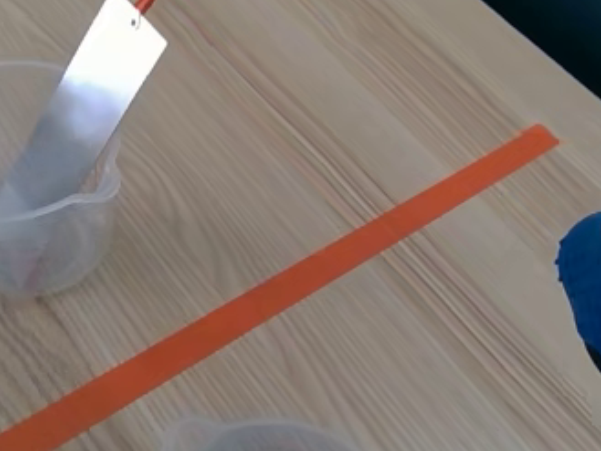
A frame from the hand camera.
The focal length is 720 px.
The plate located at [84, 108] sits 33.2 centimeters from the camera.
The image puts point [594, 172] at a depth of 48.3 centimeters.
Between point [424, 223] and point [368, 0], the greater distance from the camera belongs to point [368, 0].
From the lens, point [475, 119] is about 49.7 centimeters away.
By my estimate, point [494, 139] is 48.8 centimeters from the camera.
Measured from the camera, point [485, 251] is 43.0 centimeters away.
